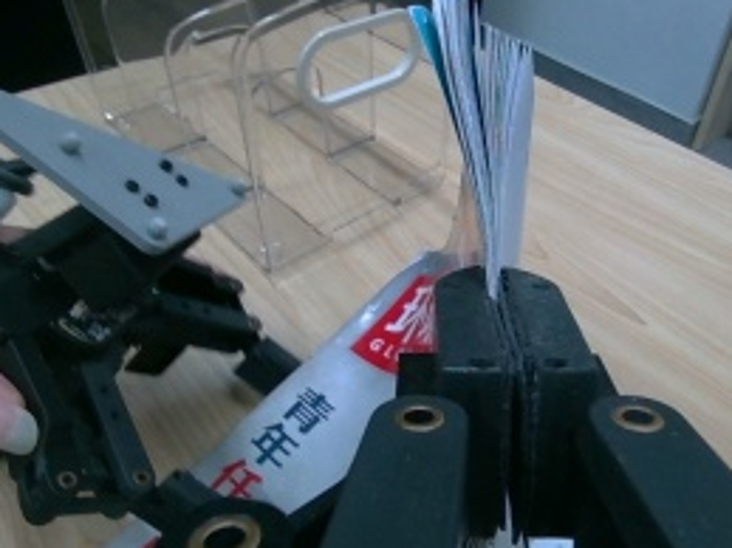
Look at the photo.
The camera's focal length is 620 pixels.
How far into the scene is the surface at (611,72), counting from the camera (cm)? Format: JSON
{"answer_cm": 163.4}

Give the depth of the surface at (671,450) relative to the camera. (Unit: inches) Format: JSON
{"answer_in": 2.4}

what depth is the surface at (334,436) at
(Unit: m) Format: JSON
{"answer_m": 0.249}

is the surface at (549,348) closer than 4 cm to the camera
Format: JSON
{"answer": false}

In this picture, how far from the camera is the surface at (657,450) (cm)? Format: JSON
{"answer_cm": 6.2}

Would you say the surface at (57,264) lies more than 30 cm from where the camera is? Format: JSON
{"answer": false}

